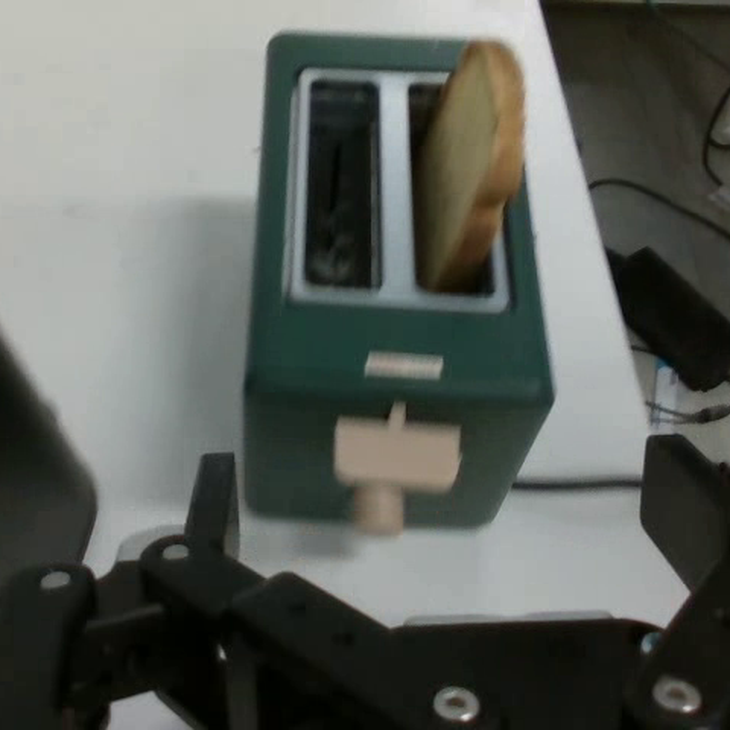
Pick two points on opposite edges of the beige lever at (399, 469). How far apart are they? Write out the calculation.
Real span ≈ 4.9 cm
Edge pixels: (335, 469), (458, 469)
Span in the image = 458 - 335 = 123 px
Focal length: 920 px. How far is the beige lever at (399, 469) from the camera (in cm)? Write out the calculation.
Depth = focal length * real span / span in the image = 920 * 4.9 / 123 = 36.7 cm
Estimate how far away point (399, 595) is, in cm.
48.3
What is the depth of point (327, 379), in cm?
36.8
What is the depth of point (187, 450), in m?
0.523
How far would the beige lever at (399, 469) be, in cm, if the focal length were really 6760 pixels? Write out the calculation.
Depth = focal length * real span / span in the image = 6760 * 4.9 / 123 = 269.3 cm
